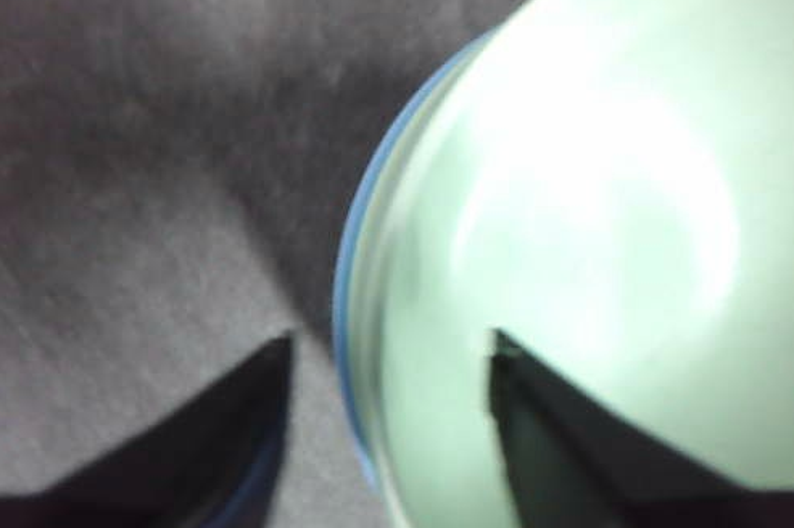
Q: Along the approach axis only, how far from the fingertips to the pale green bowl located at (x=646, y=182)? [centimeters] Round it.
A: 7 cm
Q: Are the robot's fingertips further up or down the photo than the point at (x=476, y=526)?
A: up
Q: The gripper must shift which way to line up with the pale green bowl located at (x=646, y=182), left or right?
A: right
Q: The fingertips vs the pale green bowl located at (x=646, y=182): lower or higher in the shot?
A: lower
